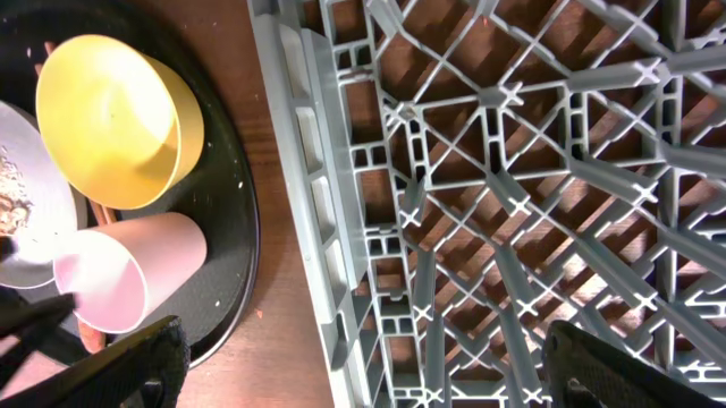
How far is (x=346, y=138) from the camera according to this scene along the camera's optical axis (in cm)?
26.1

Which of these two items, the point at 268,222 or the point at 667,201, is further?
the point at 268,222

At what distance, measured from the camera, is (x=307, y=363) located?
0.341 metres

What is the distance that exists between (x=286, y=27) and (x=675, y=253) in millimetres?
275

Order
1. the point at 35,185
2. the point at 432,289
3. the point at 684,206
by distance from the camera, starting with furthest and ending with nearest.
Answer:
the point at 35,185, the point at 684,206, the point at 432,289

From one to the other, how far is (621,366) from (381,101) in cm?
21.0

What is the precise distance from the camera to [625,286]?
183 millimetres

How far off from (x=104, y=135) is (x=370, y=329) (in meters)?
0.275

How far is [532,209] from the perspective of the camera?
241mm

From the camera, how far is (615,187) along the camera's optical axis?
181 millimetres

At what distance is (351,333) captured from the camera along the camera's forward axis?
232 millimetres

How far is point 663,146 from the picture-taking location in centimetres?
22.2

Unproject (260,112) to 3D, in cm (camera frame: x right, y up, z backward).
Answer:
(-7.8, 7.1, -28.9)

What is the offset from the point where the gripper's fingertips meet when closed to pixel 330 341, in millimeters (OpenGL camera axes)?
(-17, -45, -118)

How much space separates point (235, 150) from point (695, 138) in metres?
0.310

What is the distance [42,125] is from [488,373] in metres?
0.398

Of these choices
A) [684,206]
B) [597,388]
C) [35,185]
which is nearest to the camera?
[597,388]

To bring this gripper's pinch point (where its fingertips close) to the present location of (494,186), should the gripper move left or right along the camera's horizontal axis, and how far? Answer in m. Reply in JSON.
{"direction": "right", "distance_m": 0.081}

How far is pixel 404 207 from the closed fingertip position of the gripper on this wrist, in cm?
10.9

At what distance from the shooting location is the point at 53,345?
390 mm

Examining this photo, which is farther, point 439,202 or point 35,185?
point 35,185

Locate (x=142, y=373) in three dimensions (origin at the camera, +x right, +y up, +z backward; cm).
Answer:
(-4.6, -3.6, -7.7)

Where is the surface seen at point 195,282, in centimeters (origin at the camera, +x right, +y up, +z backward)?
(-15.2, -7.4, -34.0)

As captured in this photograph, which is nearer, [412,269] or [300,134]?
[300,134]

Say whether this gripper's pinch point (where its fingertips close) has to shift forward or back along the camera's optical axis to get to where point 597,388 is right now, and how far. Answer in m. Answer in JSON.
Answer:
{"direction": "back", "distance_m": 0.022}

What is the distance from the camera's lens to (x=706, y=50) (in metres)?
0.186

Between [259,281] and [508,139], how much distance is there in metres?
0.236
